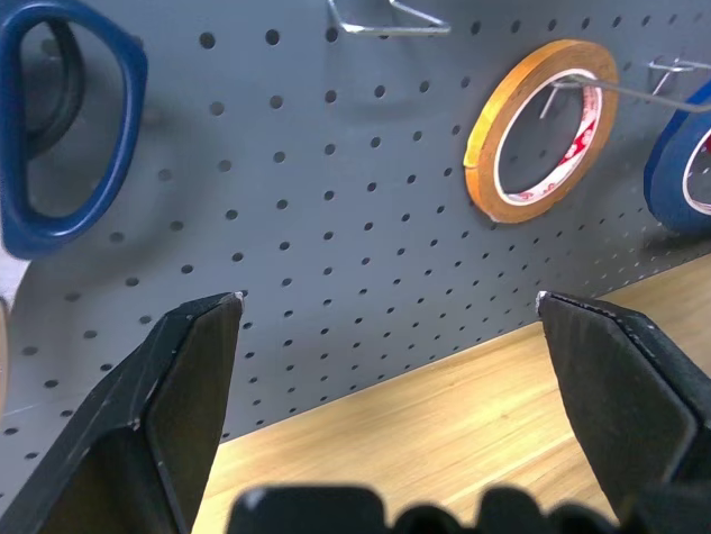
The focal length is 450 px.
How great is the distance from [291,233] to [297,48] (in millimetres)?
90

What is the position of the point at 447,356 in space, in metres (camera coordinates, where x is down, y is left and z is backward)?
(0.076, -0.077, -0.372)

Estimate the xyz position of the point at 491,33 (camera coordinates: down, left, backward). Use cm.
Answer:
(-11.8, -6.8, -22.1)

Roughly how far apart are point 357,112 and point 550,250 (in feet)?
0.712

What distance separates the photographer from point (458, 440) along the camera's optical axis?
11.92 inches

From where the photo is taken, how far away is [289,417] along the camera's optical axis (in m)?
0.319

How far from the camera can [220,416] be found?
86mm

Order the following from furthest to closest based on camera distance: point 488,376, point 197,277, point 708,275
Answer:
1. point 708,275
2. point 488,376
3. point 197,277

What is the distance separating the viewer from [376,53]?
0.661ft

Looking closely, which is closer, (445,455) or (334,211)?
(334,211)

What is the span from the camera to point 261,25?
0.173 metres

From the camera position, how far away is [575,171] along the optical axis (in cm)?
29.2

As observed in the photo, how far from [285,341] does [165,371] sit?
222mm

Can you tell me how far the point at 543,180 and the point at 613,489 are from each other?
0.254m

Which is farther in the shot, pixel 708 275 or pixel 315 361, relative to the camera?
pixel 708 275

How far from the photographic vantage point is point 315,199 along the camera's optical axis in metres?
0.232

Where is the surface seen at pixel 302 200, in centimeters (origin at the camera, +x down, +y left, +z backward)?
(-3.4, 2.7, -23.0)

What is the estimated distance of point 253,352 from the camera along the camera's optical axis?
0.278 m

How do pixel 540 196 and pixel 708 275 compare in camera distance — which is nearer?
pixel 540 196

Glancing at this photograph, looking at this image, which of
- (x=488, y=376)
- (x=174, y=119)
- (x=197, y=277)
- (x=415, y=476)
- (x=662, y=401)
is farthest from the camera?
(x=488, y=376)

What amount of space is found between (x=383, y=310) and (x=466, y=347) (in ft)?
0.354

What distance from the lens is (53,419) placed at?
9.32 inches

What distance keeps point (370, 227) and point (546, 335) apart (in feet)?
0.543
